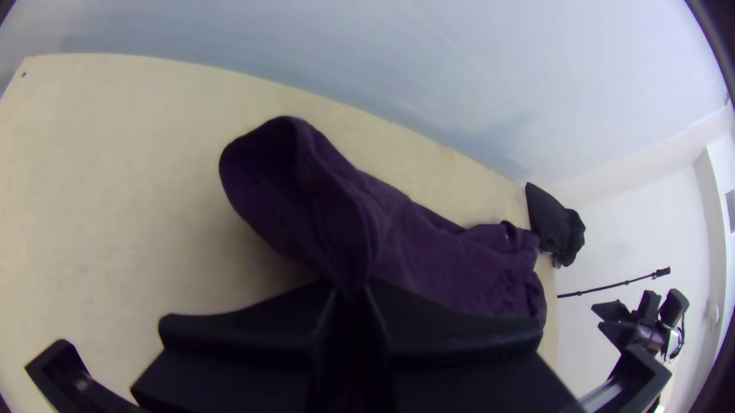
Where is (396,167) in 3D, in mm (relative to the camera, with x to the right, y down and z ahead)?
(56, -52, 301)

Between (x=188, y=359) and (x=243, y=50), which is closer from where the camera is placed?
(x=188, y=359)

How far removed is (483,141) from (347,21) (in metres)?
0.473

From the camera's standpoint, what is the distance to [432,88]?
42.0cm

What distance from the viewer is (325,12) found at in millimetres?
266

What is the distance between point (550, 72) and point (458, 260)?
16.22 inches

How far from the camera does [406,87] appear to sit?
419 mm

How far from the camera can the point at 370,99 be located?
44.7cm

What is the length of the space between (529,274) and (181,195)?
48.6cm

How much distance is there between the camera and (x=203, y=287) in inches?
6.14

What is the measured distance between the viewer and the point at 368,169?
27.3 cm

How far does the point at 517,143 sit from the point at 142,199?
30.93 inches

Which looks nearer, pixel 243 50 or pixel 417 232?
pixel 417 232

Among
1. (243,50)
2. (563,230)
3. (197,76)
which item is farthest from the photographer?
(563,230)

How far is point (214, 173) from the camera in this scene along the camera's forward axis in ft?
0.594

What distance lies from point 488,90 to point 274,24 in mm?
390

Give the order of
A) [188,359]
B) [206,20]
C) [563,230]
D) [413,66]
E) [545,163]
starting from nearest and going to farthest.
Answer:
[188,359] < [206,20] < [413,66] < [563,230] < [545,163]

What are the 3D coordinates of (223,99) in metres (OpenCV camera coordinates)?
(-0.110, -0.098, 0.199)

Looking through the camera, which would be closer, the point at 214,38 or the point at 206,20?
the point at 206,20

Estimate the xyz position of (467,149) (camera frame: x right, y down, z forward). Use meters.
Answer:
(0.316, -0.166, 0.643)

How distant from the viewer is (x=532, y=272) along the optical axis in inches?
14.57

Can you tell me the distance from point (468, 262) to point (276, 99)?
0.280m

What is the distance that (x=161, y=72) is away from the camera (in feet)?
0.550
